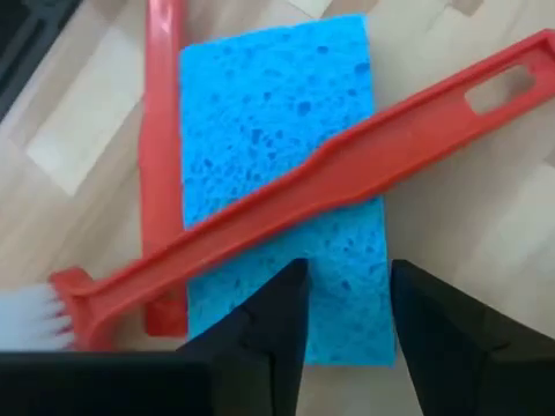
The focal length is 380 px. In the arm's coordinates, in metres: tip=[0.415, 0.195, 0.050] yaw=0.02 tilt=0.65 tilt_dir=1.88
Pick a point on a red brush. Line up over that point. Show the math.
Red brush: pixel (326, 191)
Where the gripper would land: (350, 273)
Gap right in the image ≈ -0.005 m
Gap up in the image ≈ 0.021 m
Image right, in the arm's axes = (cos(yaw), sin(yaw)) = (cos(0.02), sin(0.02)) = (1.000, 0.020)
Image up, in the arm's axes = (-sin(yaw), cos(yaw)) = (-0.020, 1.000)
Move = gap right × image right + gap up × image up = -0.005 × (1.000, 0.020) + 0.021 × (-0.020, 1.000) = (-0.005, 0.021) m
New position = tip + move = (0.415, 0.195) + (-0.005, 0.021) = (0.410, 0.216) m
Distance to move = √((-0.005)² + 0.021²) = 0.022 m
Lined up to begin with (within 0.02 m)? 0.022 ≥ 0.02, so no
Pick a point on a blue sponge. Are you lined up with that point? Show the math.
Blue sponge: pixel (280, 139)
Where the gripper would land: (350, 273)
Gap right in the image ≈ -0.019 m
Gap up in the image ≈ 0.038 m
Image right, in the arm's axes = (cos(yaw), sin(yaw)) = (cos(0.02), sin(0.02)) = (1.000, 0.020)
Image up, in the arm's axes = (-sin(yaw), cos(yaw)) = (-0.020, 1.000)
Move = gap right × image right + gap up × image up = -0.019 × (1.000, 0.020) + 0.038 × (-0.020, 1.000) = (-0.020, 0.038) m
New position = tip + move = (0.415, 0.195) + (-0.020, 0.038) = (0.395, 0.233) m
Distance to move = √((-0.020)² + 0.038²) = 0.043 m
Lined up (within 0.02 m)? 0.043 ≥ 0.02, so no
